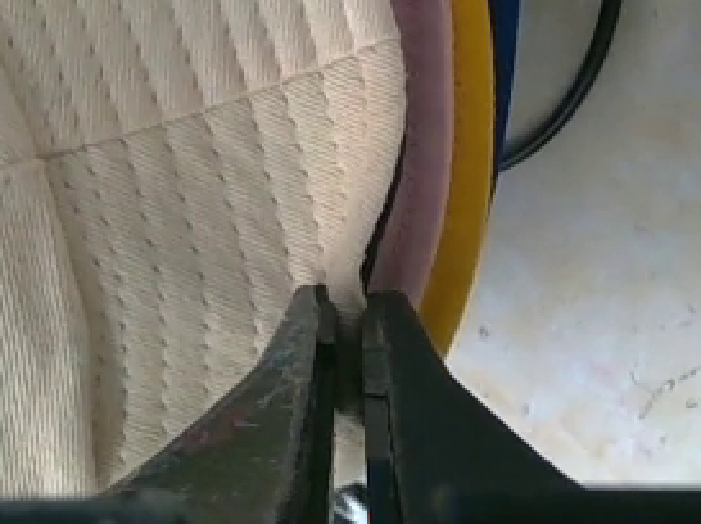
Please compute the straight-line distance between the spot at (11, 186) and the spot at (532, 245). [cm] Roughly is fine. About 18 centimeters.
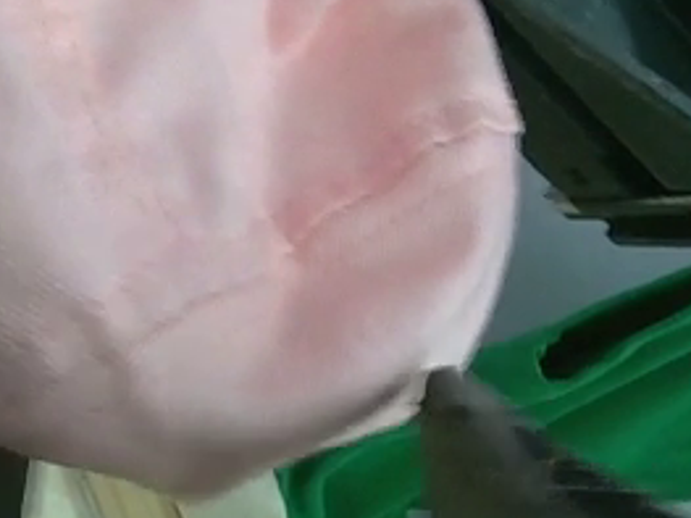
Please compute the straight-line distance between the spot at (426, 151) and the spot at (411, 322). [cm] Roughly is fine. About 3 centimeters.
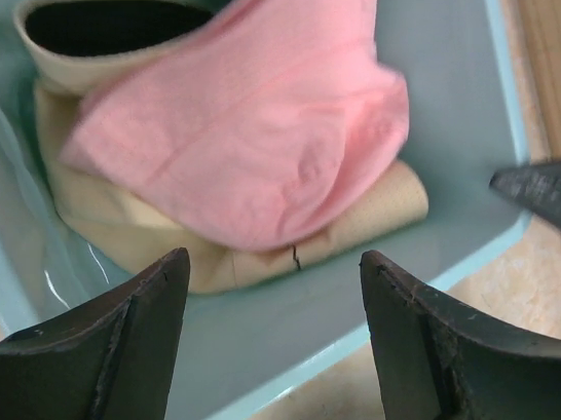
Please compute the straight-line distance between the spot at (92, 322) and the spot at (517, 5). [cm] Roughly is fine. About 56 centimeters.
